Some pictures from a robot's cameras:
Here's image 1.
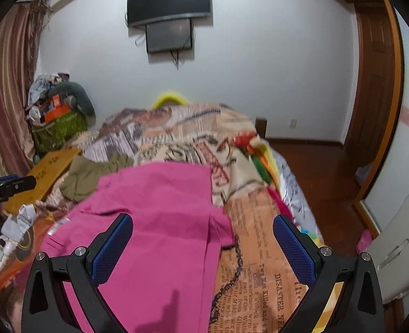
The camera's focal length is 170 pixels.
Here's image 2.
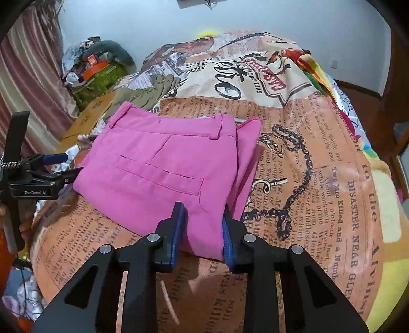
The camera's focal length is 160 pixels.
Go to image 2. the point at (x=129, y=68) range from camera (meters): 1.414
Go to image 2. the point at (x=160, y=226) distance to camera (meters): 0.086
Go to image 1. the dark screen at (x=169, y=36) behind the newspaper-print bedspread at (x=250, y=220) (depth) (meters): 0.739
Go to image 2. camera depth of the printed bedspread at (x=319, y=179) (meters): 0.170
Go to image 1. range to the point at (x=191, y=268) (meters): 0.211
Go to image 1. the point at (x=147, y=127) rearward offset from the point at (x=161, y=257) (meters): 0.500
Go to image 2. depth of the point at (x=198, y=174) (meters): 0.134
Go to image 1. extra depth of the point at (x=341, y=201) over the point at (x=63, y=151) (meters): 0.266
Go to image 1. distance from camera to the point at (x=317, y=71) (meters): 1.244
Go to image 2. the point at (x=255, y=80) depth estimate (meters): 0.309
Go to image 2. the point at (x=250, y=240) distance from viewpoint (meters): 0.073
